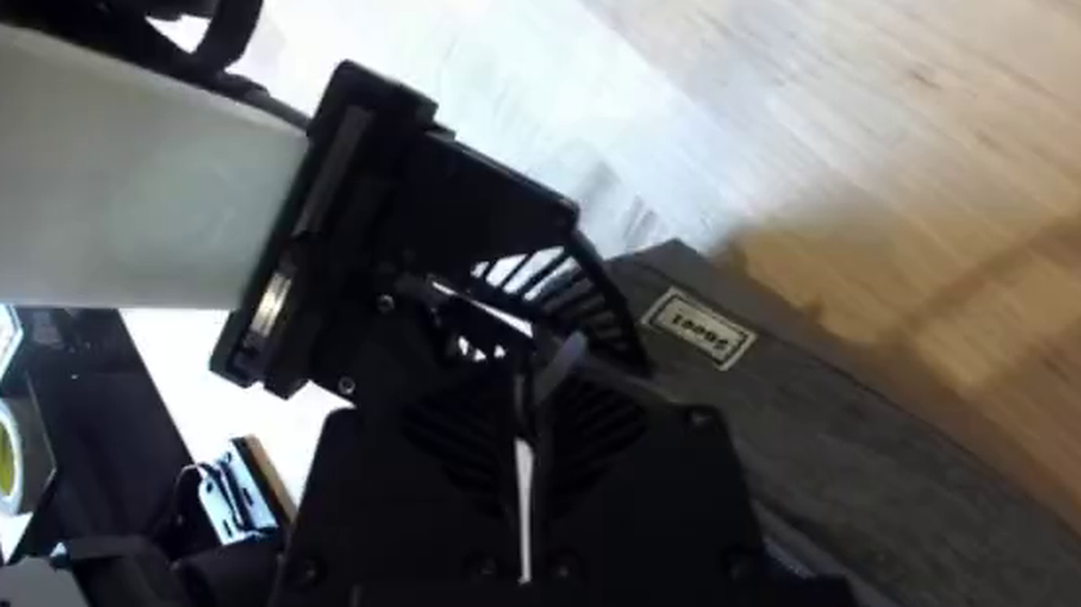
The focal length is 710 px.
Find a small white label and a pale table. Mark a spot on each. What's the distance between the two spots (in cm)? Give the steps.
Small white label: pixel (693, 330), depth: about 24.0 cm
Pale table: pixel (861, 116), depth: about 26.7 cm
Difference in the image plane: about 10.6 cm
Depth difference = 26.7 - 24.0 = 2.7 cm
Total distance = sqrt(difference in the image plane^2 + depth difference^2) = sqrt(10.6^2 + 2.7^2) = 10.9 cm
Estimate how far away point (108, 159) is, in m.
0.154
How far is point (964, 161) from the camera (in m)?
0.247
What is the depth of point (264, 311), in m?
0.203
